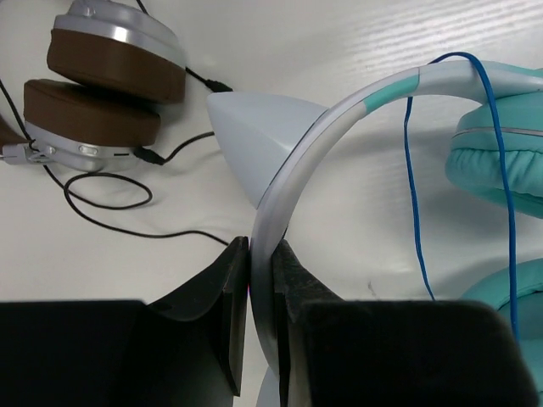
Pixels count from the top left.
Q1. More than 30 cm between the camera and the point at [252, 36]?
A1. nope

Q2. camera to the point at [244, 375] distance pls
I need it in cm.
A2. 28.0 cm

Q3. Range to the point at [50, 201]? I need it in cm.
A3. 28.5 cm

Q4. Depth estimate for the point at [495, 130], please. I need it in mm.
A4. 123 mm

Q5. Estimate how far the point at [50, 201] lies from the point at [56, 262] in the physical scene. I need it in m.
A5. 0.056 m

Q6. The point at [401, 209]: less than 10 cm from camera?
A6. nope

